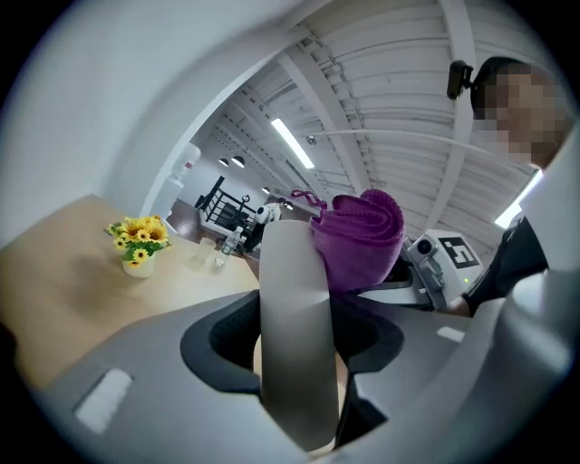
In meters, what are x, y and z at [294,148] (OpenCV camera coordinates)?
(0.065, -1.468, 2.304)

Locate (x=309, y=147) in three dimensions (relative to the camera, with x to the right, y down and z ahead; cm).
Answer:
(42.3, -189.8, 292.6)

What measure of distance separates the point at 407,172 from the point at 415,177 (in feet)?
0.520

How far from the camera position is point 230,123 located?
361.4cm

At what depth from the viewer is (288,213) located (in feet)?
19.273

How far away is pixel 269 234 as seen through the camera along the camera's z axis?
10.0 cm

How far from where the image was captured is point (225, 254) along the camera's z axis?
703 millimetres

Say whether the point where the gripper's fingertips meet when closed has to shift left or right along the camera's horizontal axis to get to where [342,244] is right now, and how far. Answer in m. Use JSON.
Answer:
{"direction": "right", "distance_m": 0.021}

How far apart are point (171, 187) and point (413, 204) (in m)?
4.008

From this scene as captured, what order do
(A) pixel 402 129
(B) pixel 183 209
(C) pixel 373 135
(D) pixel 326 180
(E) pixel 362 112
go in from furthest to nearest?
(D) pixel 326 180
(B) pixel 183 209
(C) pixel 373 135
(E) pixel 362 112
(A) pixel 402 129

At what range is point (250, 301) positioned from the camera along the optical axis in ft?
0.238

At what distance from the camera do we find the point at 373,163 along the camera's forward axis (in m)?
2.163

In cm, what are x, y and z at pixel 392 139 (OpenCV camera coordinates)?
(145.4, -127.9, 149.1)

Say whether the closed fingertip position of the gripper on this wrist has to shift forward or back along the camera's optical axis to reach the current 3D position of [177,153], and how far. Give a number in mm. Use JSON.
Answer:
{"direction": "forward", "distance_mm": 753}

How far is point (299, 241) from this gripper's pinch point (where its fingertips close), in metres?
0.047

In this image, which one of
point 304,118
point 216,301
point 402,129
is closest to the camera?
point 216,301

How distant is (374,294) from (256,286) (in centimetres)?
75.4

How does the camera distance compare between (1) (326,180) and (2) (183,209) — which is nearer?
(2) (183,209)

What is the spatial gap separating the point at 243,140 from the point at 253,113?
1722mm

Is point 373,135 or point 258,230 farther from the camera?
point 258,230

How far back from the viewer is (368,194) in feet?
0.250

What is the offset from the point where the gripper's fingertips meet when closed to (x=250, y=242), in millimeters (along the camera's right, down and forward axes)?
(-993, 292, 3110)

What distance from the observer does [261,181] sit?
17.161 feet

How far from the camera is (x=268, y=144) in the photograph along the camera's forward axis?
3844mm

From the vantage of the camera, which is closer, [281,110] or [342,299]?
[342,299]

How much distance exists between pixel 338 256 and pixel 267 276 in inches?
1.85

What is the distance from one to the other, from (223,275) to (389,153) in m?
2.633
